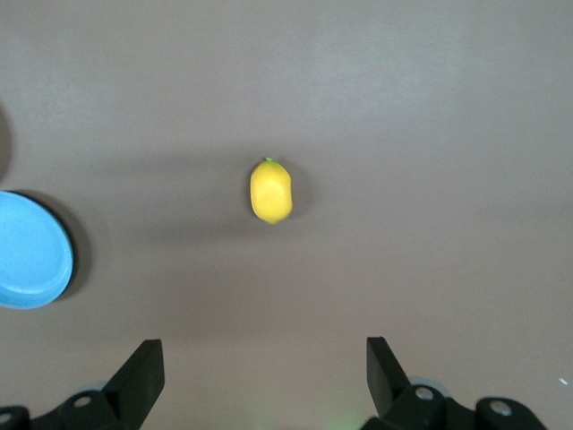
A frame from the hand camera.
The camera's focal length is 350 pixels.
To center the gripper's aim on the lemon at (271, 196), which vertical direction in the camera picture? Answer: up
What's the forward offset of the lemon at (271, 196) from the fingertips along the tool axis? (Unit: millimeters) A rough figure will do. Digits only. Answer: 316
